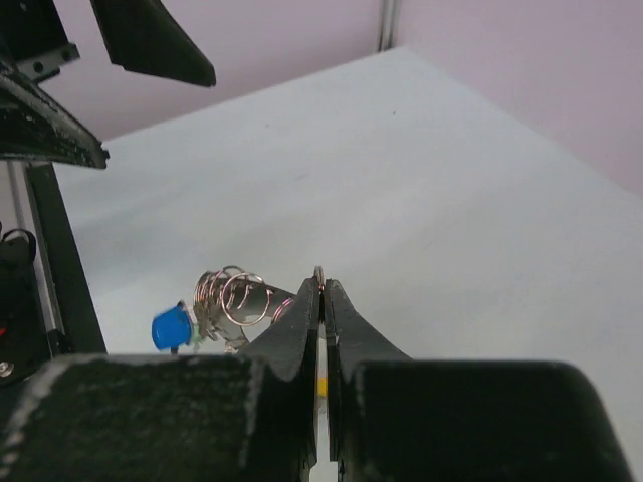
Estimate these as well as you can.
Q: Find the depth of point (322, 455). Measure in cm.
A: 11.4
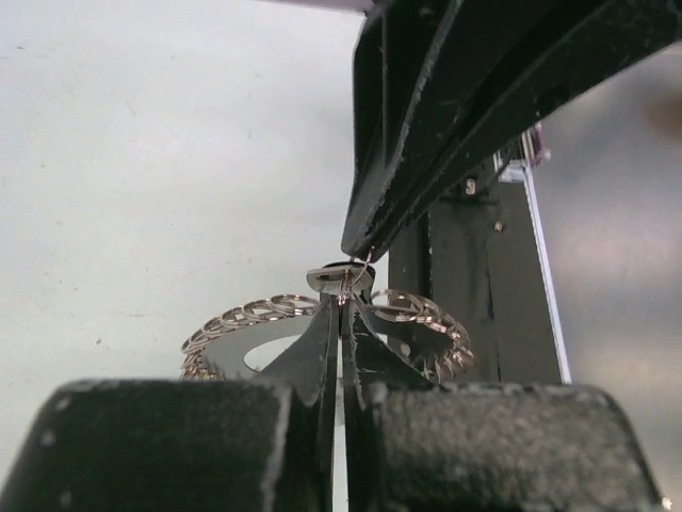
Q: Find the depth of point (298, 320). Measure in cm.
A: 17.2
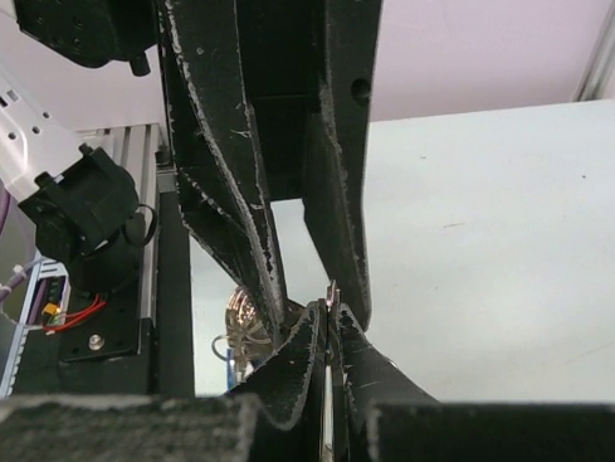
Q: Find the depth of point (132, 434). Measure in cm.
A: 3.3
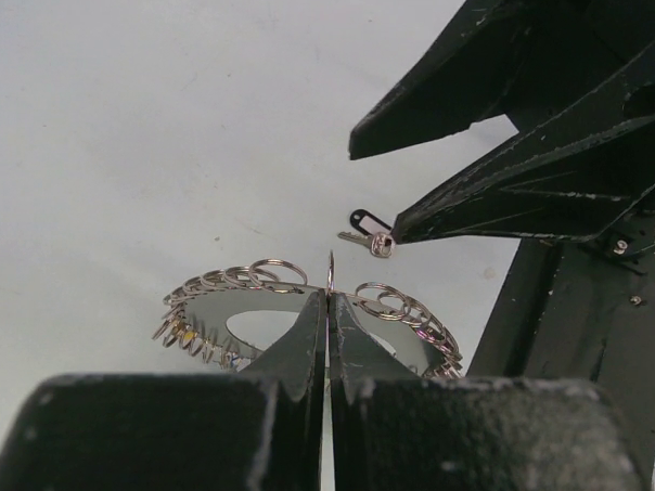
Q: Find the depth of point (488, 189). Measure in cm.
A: 14.1
